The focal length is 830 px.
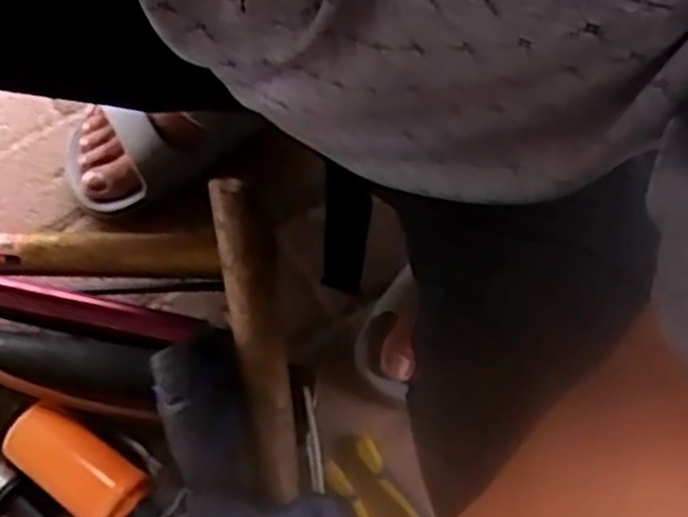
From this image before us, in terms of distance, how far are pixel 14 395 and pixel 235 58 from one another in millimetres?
476

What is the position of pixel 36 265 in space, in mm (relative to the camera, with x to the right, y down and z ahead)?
(-229, 5, 621)

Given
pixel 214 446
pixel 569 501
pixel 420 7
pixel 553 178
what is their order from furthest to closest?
1. pixel 214 446
2. pixel 553 178
3. pixel 420 7
4. pixel 569 501

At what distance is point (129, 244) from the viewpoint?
0.629 meters

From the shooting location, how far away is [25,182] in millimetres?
743

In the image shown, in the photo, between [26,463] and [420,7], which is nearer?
[420,7]

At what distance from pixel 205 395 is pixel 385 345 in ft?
0.512

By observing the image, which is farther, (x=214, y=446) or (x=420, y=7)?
(x=214, y=446)

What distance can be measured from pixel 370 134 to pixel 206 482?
30.2cm

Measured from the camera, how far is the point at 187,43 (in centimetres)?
31.8

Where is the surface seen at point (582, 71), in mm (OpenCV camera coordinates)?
(68, -53, 235)

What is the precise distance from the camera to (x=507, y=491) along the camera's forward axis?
0.776 feet

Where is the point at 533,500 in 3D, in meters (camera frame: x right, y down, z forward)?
(0.051, 0.065, 0.223)

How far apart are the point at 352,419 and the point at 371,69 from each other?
0.410 metres

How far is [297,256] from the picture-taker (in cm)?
72.6

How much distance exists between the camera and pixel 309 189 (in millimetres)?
740

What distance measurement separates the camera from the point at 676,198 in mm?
203

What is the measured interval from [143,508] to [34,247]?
207mm

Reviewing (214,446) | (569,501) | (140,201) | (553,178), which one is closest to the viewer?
(569,501)

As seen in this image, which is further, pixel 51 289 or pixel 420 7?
pixel 51 289

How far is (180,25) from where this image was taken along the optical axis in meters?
0.309

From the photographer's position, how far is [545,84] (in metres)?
0.247

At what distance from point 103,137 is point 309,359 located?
262 mm
